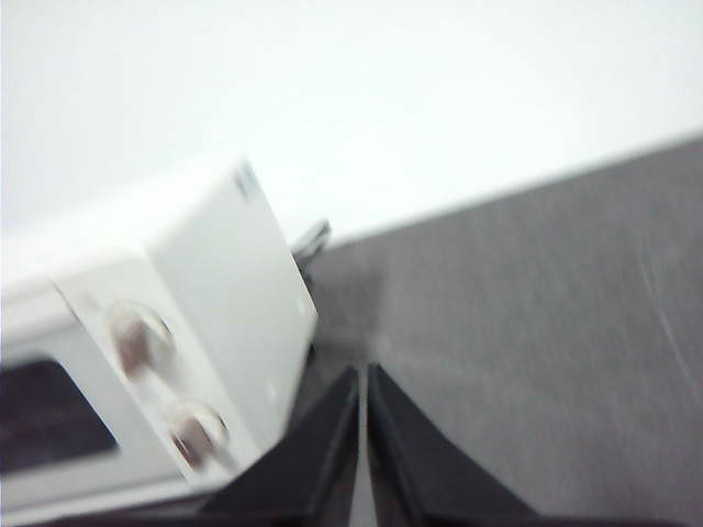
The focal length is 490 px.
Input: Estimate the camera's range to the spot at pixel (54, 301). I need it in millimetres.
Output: I'd say 303 millimetres.
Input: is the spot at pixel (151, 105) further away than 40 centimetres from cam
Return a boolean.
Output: True
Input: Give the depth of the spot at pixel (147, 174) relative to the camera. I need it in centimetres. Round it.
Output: Roughly 74 centimetres.
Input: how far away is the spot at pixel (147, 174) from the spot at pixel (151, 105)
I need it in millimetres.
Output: Approximately 100 millimetres.
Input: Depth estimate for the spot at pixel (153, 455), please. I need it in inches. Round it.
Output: Close to 14 inches.
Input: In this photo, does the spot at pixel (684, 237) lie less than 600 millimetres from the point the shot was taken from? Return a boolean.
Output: True
